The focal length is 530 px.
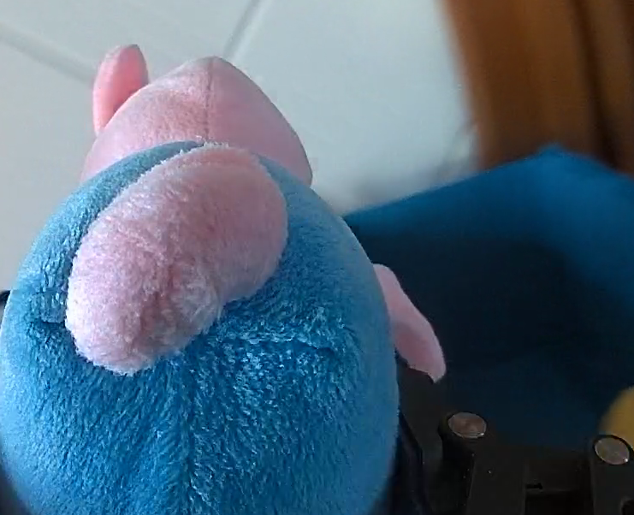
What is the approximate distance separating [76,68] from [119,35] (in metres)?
0.082

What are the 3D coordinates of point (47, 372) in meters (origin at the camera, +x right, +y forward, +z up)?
(-0.037, 0.067, -0.018)

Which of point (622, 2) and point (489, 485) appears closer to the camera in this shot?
point (489, 485)

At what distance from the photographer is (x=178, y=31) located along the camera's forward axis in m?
0.710

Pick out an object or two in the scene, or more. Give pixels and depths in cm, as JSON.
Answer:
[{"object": "blue fabric bin", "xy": [603, 281], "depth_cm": 55.5}, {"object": "blue dress", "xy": [192, 418], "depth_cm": 6.7}]

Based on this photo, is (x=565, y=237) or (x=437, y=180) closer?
(x=565, y=237)

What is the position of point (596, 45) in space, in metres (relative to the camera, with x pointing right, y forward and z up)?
(0.494, 0.754, 0.325)

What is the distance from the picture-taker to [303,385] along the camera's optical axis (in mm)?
72

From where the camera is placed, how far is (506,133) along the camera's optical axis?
795 millimetres

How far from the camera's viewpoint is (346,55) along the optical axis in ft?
2.592

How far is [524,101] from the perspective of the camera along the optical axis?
78.6cm

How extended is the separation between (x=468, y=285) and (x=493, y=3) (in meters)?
0.423

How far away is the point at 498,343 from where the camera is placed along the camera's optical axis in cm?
73.6

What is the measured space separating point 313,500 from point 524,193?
0.670 m

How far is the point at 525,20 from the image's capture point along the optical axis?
28.87 inches

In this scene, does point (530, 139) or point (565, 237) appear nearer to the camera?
point (565, 237)

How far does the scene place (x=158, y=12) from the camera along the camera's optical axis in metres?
0.692
